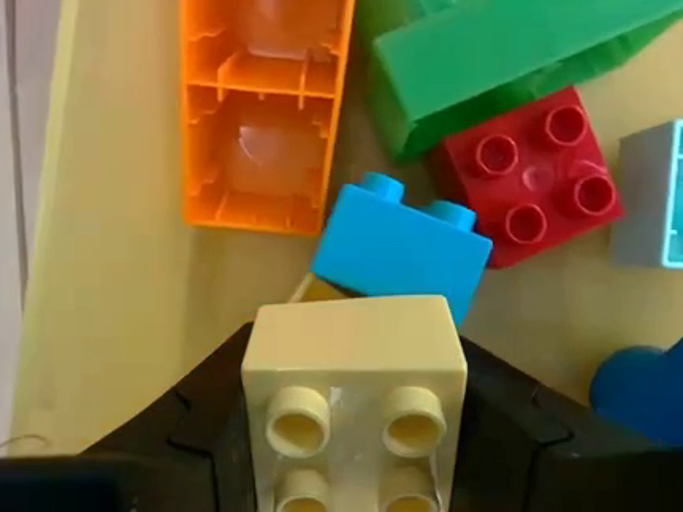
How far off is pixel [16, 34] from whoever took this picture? The depth is 0.112 m.
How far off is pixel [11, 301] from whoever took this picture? The depth is 0.115 m.
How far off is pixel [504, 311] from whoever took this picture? The depth is 0.122 m.
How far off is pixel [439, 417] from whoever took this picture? The depth is 0.074 m.
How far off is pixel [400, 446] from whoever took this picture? The depth is 0.076 m.
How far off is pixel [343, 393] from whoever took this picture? The depth is 0.076 m.
